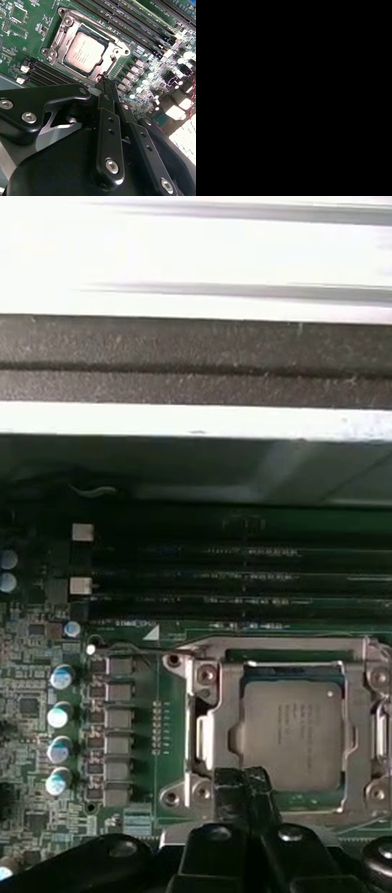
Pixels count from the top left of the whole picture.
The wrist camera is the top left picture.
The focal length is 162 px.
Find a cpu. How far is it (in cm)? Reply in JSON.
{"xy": [85, 51], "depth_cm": 20.7}
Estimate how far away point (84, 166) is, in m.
0.067
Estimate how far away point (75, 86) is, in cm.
11.4
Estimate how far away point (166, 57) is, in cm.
19.8
